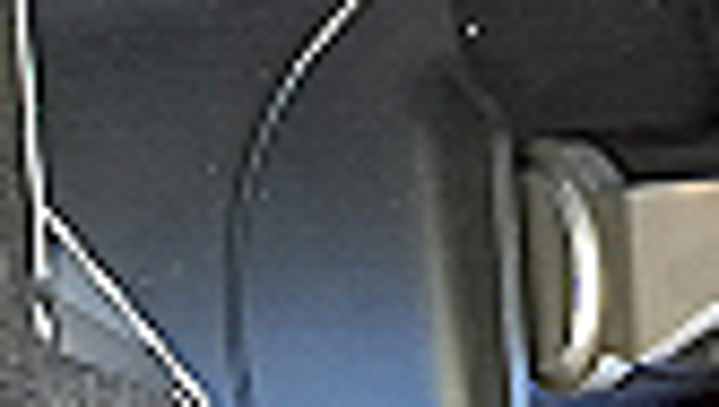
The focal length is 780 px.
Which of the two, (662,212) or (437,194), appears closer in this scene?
(662,212)

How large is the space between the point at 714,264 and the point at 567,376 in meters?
0.110

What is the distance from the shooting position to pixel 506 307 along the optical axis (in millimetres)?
388

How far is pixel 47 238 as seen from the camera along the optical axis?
37.5 cm

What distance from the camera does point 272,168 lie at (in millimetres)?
405

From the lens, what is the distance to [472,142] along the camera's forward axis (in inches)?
16.11

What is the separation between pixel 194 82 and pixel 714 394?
1.207ft

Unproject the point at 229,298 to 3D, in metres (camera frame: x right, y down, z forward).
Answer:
(-0.065, 0.048, 0.387)

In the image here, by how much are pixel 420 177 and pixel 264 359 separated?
127mm

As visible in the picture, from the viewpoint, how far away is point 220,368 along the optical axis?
0.380 m

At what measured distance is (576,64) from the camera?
0.493 meters

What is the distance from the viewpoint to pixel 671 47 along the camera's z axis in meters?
0.514

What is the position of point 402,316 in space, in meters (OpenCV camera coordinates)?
(0.023, 0.059, 0.405)

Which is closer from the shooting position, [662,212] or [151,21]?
[662,212]

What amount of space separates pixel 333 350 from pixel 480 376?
3.04 inches

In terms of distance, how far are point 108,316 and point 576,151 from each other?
0.242 metres

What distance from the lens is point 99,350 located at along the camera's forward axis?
422 mm

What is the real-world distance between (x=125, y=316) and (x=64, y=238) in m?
0.048

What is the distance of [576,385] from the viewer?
37.6 centimetres

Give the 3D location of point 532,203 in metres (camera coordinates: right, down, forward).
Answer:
(0.084, 0.001, 0.384)
